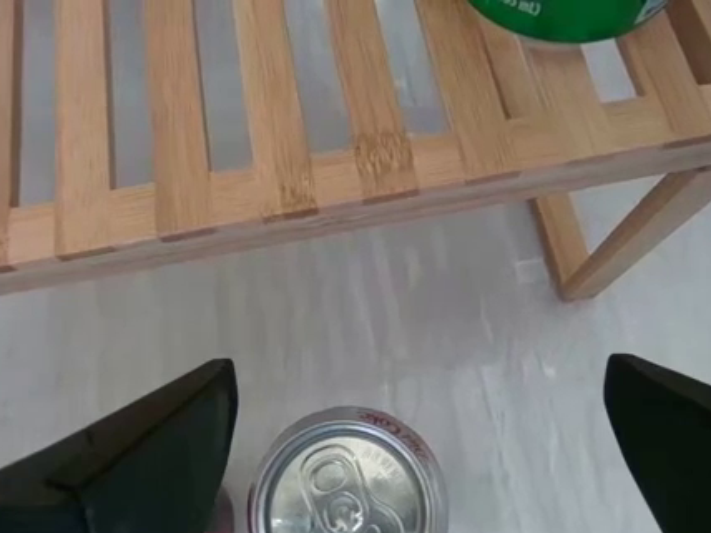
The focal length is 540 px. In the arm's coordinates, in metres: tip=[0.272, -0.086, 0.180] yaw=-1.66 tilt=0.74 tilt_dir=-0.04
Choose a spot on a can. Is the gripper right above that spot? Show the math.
Can: at (349, 497)
Spot straight below the gripper: (412, 431)
Gap right in the picture ≈ -0.019 m
Gap up in the picture ≈ -0.020 m
Picture right, in the arm's axes = (cos(yaw), sin(yaw)) = (cos(-1.66), sin(-1.66)) = (-0.089, -0.996)
Picture up, in the arm's axes = (-sin(yaw), cos(yaw)) = (0.996, -0.089)
Move = gap right × picture right + gap up × picture up = -0.019 × (-0.089, -0.996) + (-0.020) × (0.996, -0.089) = (-0.018, 0.021) m
New position = tip + move = (0.272, -0.086) + (-0.018, 0.021) = (0.254, -0.065) m
Length of the move = √((-0.018)² + 0.021²) = 0.028 m
Lined up (within 0.02 m)? 0.028 ≥ 0.02, so no
